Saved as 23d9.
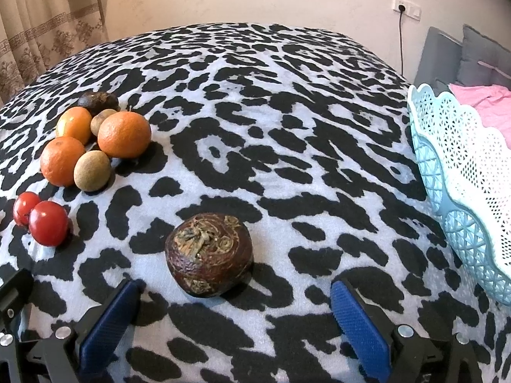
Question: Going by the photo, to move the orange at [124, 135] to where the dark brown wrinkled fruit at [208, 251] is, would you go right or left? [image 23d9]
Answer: right

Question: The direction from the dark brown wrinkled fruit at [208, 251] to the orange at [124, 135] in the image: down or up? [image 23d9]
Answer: up

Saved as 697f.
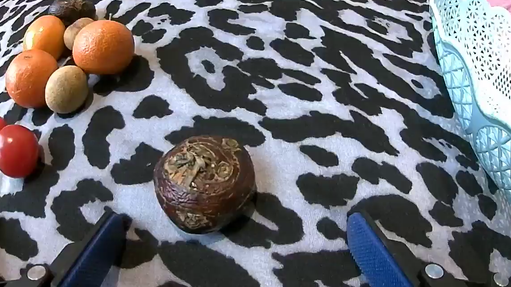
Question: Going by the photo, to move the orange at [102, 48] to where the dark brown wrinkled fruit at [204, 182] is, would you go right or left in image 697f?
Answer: right

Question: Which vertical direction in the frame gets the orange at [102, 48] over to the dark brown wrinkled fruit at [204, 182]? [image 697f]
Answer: down

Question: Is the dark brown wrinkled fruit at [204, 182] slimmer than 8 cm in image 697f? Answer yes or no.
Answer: yes

